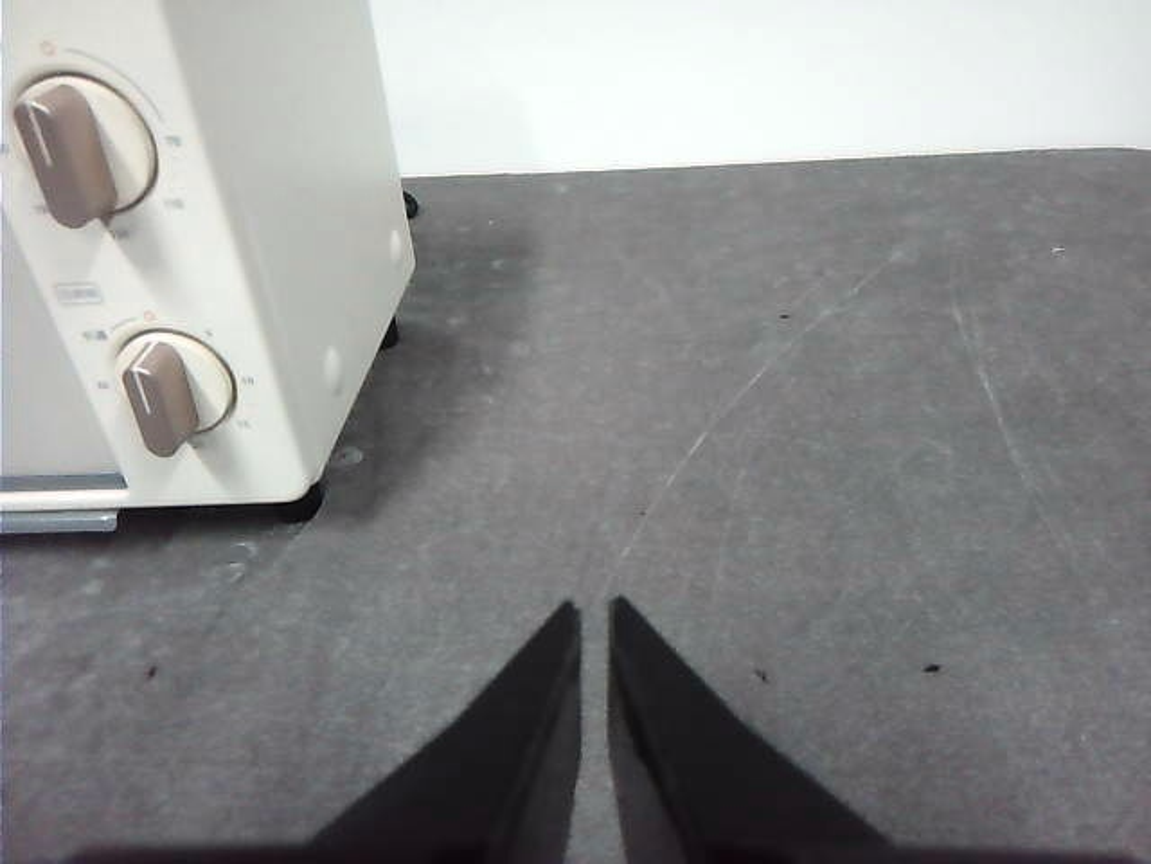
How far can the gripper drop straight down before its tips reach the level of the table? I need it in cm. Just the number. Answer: 11.4
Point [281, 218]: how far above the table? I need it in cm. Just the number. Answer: 11.9
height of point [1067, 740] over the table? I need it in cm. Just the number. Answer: 0.0
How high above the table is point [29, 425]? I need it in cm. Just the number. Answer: 6.1
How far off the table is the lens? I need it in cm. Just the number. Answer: 20.8
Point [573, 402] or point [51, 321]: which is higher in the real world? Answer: point [51, 321]
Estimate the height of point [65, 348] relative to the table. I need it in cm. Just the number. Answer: 9.0
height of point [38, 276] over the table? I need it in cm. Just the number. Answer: 11.6
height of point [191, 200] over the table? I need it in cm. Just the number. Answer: 13.7
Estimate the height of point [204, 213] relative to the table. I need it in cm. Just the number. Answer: 13.3
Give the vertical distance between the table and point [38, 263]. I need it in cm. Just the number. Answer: 12.0
